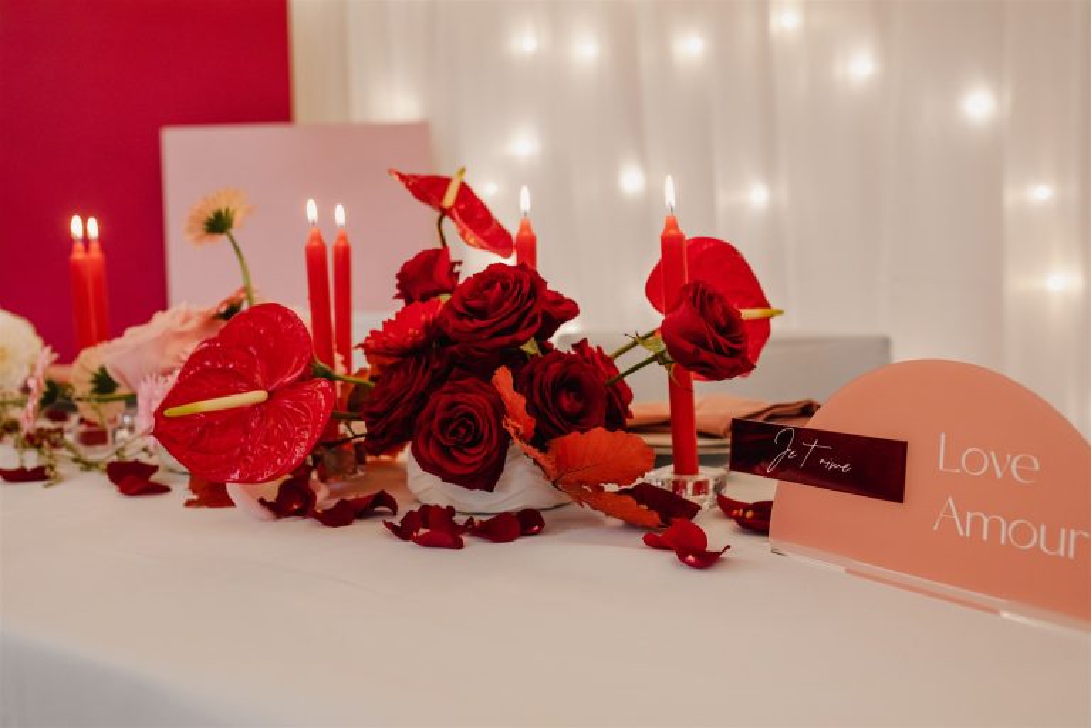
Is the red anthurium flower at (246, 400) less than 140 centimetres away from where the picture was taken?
Yes.
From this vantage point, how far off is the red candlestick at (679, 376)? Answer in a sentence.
Looking through the camera, the red candlestick at (679, 376) is about 112.1 centimetres away.
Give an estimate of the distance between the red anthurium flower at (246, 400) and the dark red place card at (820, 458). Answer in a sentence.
Going straight from the red anthurium flower at (246, 400) to the dark red place card at (820, 458) covers 41.6 centimetres.
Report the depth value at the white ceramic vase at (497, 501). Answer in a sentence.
The scene depth at the white ceramic vase at (497, 501) is 112.5 centimetres.
